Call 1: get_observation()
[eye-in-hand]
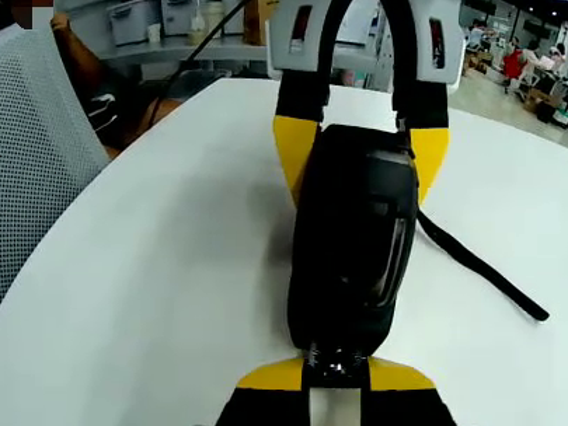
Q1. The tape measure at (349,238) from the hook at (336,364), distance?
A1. ~52 millimetres

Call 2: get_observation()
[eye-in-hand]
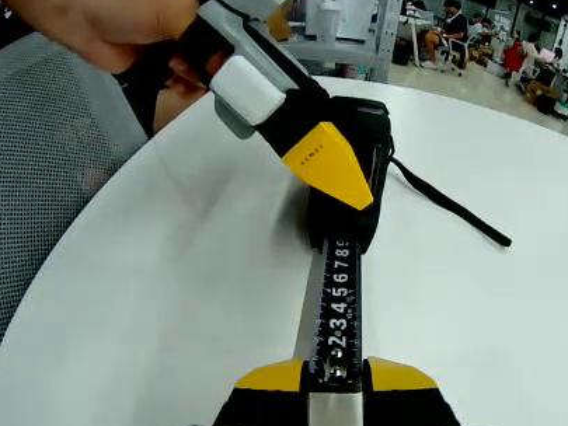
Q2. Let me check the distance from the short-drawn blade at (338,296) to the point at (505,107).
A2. 4067 millimetres or so.

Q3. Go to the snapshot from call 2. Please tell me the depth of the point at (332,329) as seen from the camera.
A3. Roughly 124 millimetres.

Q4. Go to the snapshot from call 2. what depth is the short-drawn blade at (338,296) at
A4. About 140 millimetres.

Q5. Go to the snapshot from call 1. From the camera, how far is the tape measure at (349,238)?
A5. It's 102 millimetres away.

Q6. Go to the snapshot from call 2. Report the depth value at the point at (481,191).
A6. Close to 250 millimetres.

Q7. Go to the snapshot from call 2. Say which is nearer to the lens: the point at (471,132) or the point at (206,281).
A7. The point at (206,281) sits closer.

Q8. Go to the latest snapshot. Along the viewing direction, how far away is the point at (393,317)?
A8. About 160 millimetres.

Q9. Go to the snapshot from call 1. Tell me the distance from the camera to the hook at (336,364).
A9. Depth: 107 millimetres.

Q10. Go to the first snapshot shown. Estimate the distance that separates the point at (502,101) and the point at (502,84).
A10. Somewhere around 1093 millimetres.

